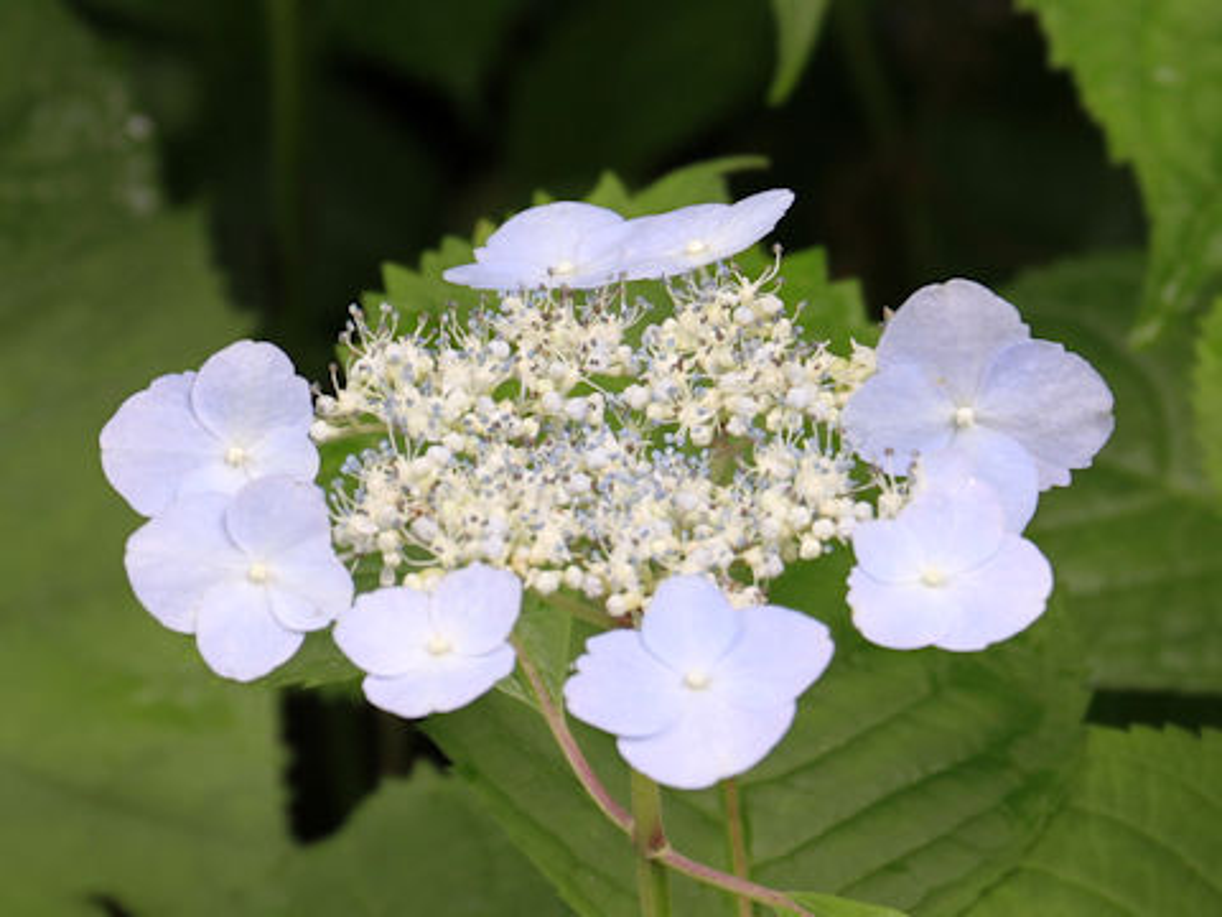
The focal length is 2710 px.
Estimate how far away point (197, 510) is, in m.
0.29
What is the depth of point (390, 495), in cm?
29.2
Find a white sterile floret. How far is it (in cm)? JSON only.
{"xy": [978, 393], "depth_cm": 30.0}
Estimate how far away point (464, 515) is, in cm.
28.8
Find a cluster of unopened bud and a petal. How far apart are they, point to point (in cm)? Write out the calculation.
Cluster of unopened bud: pixel (599, 439), depth ≈ 29.3 cm
Petal: pixel (709, 745), depth ≈ 26.6 cm
Difference in the image plane ≈ 3.2 cm
Depth difference = 29.3 − 26.6 = 2.7 cm
Total distance = √(difference in the image plane² + depth difference²) = √(3.2² + 2.7²) = 4.2 cm
